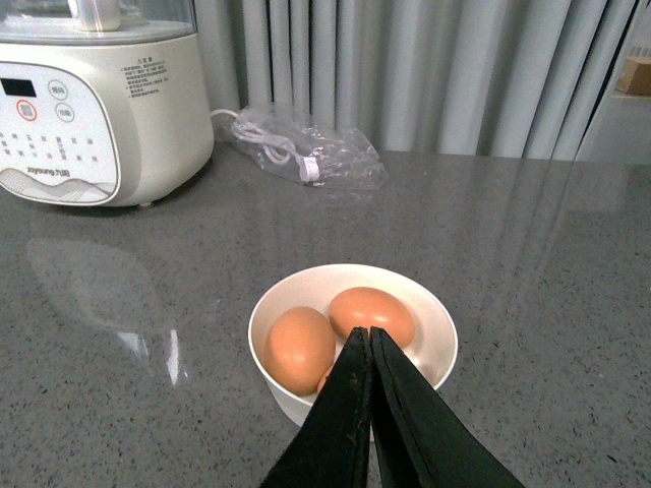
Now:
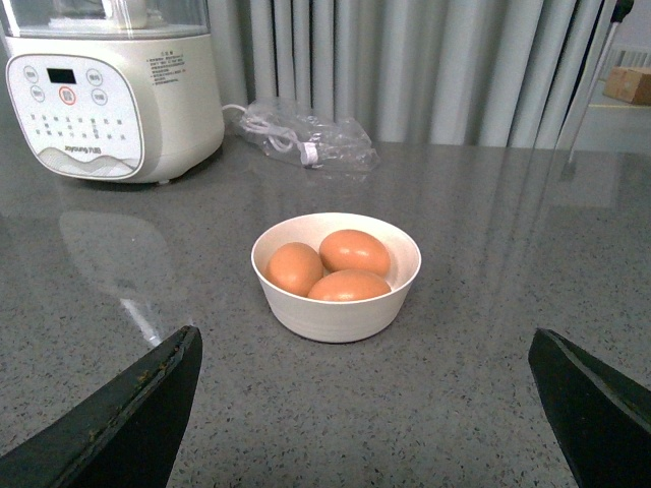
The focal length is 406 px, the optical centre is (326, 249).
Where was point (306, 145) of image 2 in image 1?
[306, 161]
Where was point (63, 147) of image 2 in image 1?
[25, 169]
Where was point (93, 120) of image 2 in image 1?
[58, 139]
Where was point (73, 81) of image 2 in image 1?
[33, 94]
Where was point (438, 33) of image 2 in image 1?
[452, 32]
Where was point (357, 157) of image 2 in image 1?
[363, 173]
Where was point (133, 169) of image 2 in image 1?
[109, 194]
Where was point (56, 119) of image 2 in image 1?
[15, 136]
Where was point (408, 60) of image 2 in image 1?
[417, 62]
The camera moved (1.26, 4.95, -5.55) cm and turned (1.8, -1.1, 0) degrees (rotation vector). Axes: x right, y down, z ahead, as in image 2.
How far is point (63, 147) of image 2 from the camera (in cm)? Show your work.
In image 1: (25, 169)
Lens distortion: small
Without the rotation = (25, 169) rotated by (-1.8, 1.1, 0) degrees = (39, 183)
Shift in y = 183 − 147 = 36 px
Pixels from centre = 183 − 249 = -66 px
Depth = (focal length × move down − pixels from centre × move ahead) ÷ shift = (406 × 4.95 − (-66) × (-5.55)) ÷ 36 = (2009.7 − 366.3) ÷ 36 = 1643.4 ÷ 36 = 45.7 cm
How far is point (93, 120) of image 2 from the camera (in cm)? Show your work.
In image 1: (58, 139)
Lens distortion: small
Without the rotation = (58, 139) rotated by (-1.8, 1.1, 0) degrees = (71, 154)
Shift in y = 154 − 120 = 34 px
Pixels from centre = 154 − 249 = -95 px
Depth = (focal length × move down − pixels from centre × move ahead) ÷ shift = (406 × 4.95 − (-95) × (-5.55)) ÷ 34 = (2009.7 − 527.25) ÷ 34 = 1482.45 ÷ 34 = 43.6 cm
